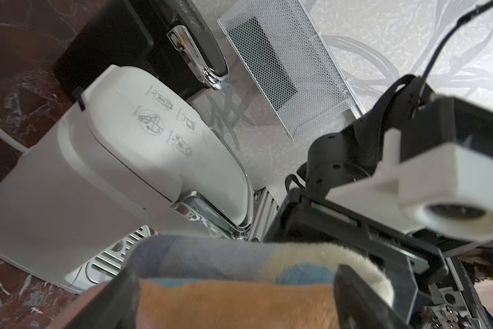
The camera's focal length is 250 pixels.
How far should the end effector advance along its axis to be level with the white coffee machine at (97,162)? Report lengths in cm. Answer in JSON.
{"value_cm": 10}

How far should you strafe to line up with the white coffee machine at (97,162)? Report lengths in cm. Answer in JSON. Use signs: + is left.
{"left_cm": 11}

